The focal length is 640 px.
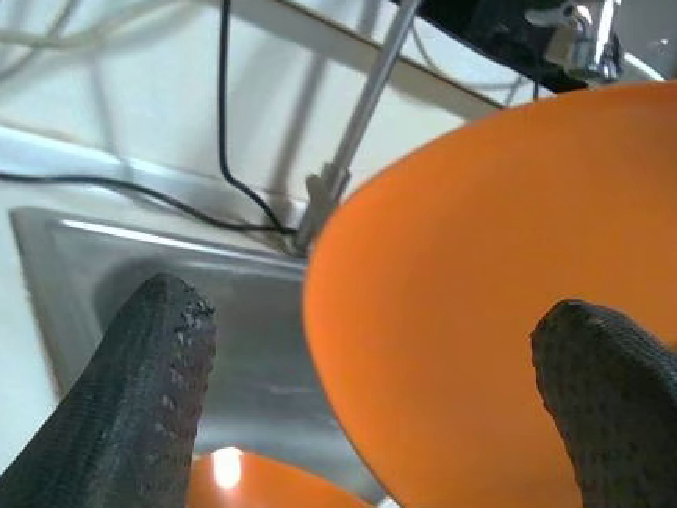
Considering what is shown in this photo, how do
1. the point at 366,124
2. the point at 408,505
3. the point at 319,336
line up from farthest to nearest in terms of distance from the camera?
1. the point at 366,124
2. the point at 319,336
3. the point at 408,505

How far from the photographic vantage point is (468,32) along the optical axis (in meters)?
0.667

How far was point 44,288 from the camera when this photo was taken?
338mm

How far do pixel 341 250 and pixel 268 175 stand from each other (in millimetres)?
318

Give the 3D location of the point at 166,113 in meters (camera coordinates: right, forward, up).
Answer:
(-0.142, 0.518, 0.116)

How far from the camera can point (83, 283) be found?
366mm

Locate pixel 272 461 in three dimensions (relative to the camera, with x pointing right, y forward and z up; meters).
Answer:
(-0.046, 0.432, -0.147)

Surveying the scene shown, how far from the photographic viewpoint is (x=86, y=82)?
1.557 ft

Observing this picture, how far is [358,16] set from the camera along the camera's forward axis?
1.757 feet

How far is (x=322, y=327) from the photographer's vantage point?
0.908ft

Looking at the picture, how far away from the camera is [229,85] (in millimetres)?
534

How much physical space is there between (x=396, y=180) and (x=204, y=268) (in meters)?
0.219

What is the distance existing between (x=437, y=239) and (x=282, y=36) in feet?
1.028

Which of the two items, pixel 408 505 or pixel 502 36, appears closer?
pixel 408 505

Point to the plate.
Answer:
(477, 339)

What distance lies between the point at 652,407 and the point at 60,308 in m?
0.315

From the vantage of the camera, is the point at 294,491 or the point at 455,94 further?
the point at 455,94

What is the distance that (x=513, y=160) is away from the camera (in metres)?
0.295
